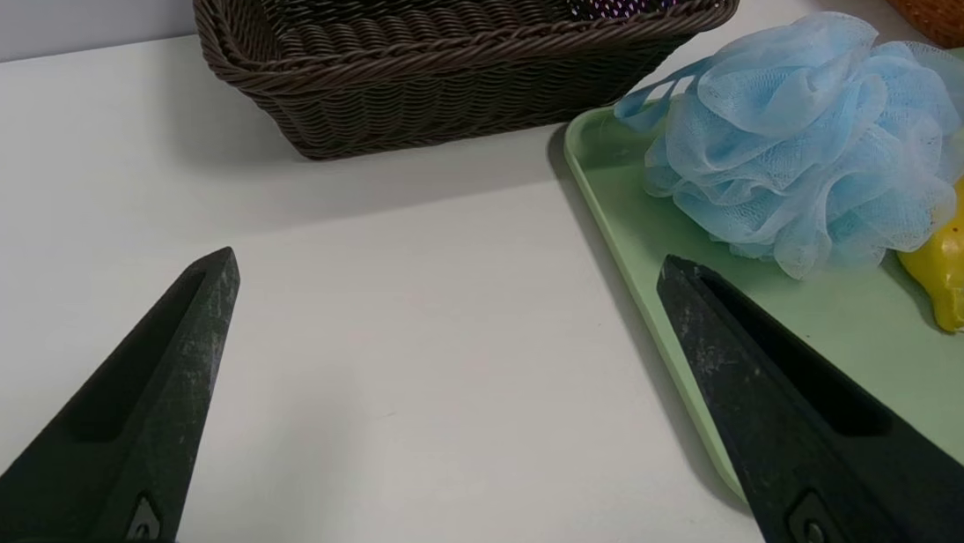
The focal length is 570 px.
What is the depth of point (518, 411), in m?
0.289
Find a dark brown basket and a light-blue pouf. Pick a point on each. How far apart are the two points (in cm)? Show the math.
Dark brown basket: at (457, 54), depth: about 28.3 cm
Light-blue pouf: at (800, 133), depth: about 25.9 cm
Difference across the image: about 16.3 cm
Depth difference = 28.3 - 25.9 = 2.4 cm
Distance = sqrt(difference across the image^2 + depth difference^2) = sqrt(16.3^2 + 2.4^2) = 16.5 cm
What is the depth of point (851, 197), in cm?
26.4
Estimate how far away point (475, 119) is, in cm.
36.7
